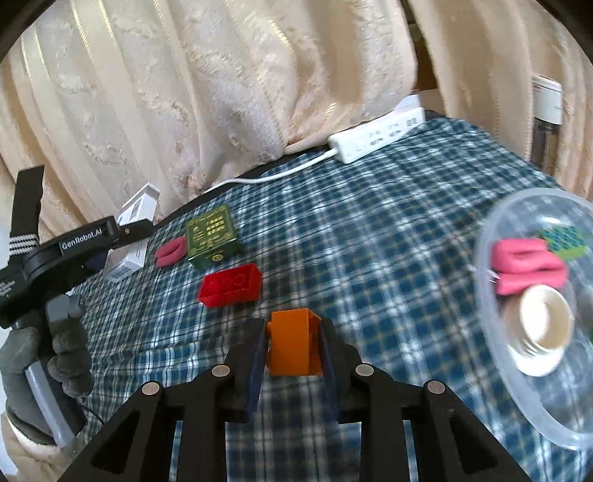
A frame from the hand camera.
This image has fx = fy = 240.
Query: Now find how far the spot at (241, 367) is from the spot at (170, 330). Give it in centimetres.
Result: 21.8 cm
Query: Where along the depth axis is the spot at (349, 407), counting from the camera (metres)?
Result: 0.058 m
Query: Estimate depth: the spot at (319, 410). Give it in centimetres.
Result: 13.0 cm
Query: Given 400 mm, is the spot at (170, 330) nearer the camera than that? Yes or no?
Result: yes
